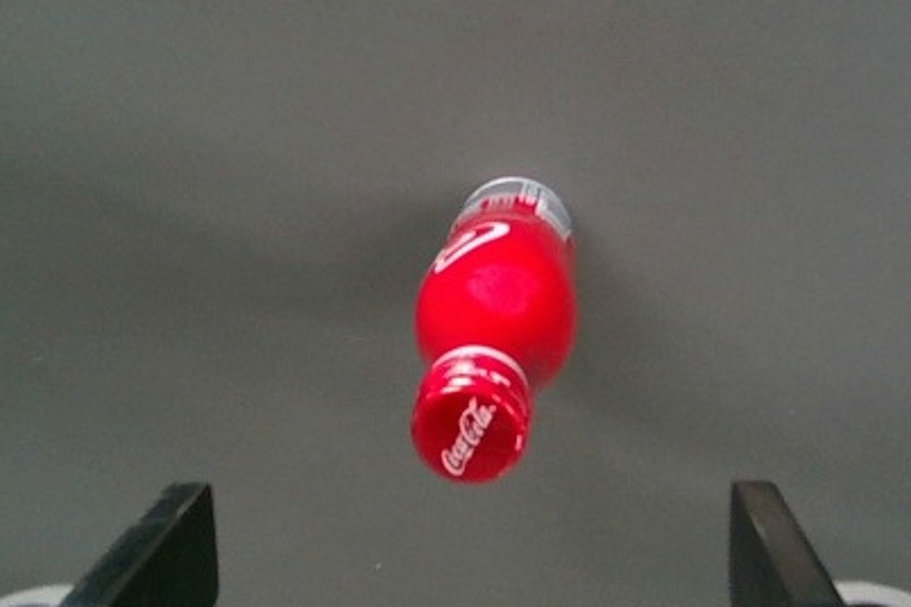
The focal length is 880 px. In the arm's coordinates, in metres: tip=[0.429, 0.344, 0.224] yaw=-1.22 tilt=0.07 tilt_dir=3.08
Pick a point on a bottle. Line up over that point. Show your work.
Bottle: at (495, 300)
Spot straight below the gripper: (498, 302)
Error right in the image ≈ -0.001 m
Error up in the image ≈ 0.000 m
Image right, in the arm's axes = (cos(yaw), sin(yaw)) = (cos(-1.22), sin(-1.22)) = (0.344, -0.939)
Image up, in the arm's axes = (-sin(yaw), cos(yaw)) = (0.939, 0.344)
Move = error right · image right + error up · image up = -0.001 · (0.344, -0.939) + 0.000 · (0.939, 0.344) = (0.000, 0.001) m
Goal = tip + move = (0.429, 0.344) + (0.000, 0.001) = (0.429, 0.345) m
Length of the move = √(0.000² + 0.001²) = 0.001 m
Lined up to begin with (within 0.02 m)? 0.001 < 0.02, so yes
